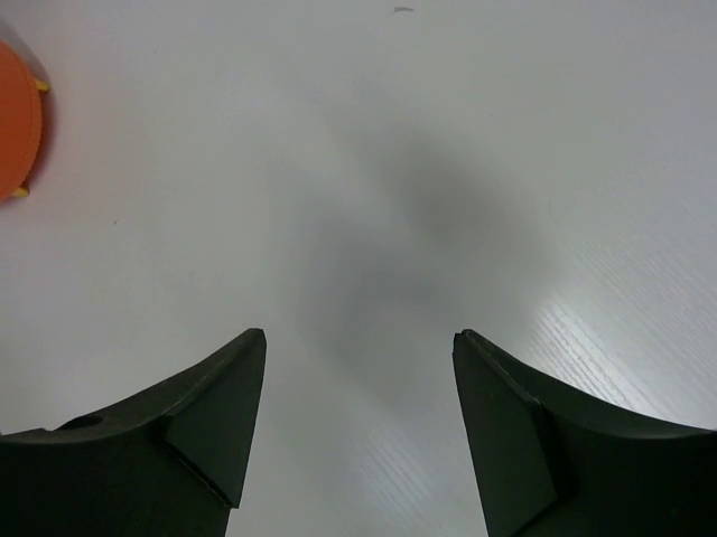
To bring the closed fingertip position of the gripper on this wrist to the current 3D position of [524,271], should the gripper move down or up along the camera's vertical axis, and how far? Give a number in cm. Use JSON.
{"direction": "up", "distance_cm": 2.3}

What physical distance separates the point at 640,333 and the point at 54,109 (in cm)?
45.6

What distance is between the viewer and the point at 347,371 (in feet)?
0.934

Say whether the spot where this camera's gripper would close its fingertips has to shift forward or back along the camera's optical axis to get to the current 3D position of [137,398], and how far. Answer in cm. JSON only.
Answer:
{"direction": "back", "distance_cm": 6.1}

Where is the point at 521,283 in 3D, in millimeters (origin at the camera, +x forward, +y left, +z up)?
(254, -89, -6)

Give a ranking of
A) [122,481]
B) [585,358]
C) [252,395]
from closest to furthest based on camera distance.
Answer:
1. [122,481]
2. [252,395]
3. [585,358]

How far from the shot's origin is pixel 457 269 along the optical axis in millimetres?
265

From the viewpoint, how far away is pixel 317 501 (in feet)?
0.951

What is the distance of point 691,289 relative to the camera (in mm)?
230

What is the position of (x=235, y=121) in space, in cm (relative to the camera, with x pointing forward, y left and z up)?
(31.0, 9.2, 10.8)

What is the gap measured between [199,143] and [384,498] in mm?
274

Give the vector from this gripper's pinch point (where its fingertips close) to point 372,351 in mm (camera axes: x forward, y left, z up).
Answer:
(131, -6, -28)

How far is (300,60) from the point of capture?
11.65 inches

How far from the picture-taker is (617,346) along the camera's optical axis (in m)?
0.240

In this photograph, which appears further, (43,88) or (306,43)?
(43,88)

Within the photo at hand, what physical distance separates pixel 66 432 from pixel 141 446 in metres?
0.011

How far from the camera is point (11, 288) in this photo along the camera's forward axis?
0.372 metres

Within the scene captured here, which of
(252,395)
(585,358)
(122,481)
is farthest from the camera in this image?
(585,358)

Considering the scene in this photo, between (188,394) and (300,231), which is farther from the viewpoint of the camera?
(300,231)

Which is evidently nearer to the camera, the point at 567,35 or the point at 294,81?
the point at 567,35

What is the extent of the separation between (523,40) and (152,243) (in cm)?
28.7

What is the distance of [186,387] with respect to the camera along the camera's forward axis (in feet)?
0.305

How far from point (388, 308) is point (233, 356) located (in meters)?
0.169

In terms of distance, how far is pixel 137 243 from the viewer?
334 millimetres

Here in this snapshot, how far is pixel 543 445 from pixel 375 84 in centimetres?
25.5

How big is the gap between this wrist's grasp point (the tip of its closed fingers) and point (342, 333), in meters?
0.139

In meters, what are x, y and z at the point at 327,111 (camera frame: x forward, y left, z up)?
(0.290, 0.026, 0.107)
